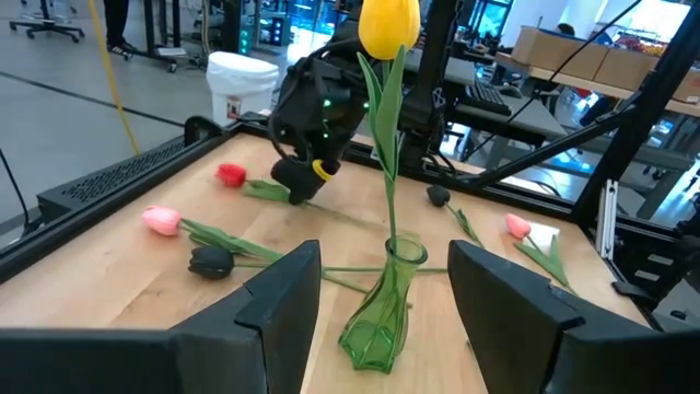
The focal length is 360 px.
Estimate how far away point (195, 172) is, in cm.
57.7
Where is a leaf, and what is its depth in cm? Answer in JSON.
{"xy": [266, 190], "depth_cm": 57.0}
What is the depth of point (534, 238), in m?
0.63
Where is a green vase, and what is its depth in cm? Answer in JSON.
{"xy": [373, 337], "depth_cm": 33.0}
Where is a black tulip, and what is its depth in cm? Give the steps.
Pixel: (212, 258)
Endpoints: (189, 262), (233, 262)
Span in the image = 233 - 189 = 44 px
Real span ≈ 4.4 cm
Depth = focal length · real span / span in the image = 360 · 4.4 / 44 = 36.0 cm
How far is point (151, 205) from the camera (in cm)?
47.8
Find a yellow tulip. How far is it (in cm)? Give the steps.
Pixel: (389, 16)
Endpoints: (359, 30), (419, 30)
Span in the image = 419 - 359 = 60 px
Real span ≈ 3.3 cm
Depth = focal length · real span / span in the image = 360 · 3.3 / 60 = 19.8 cm
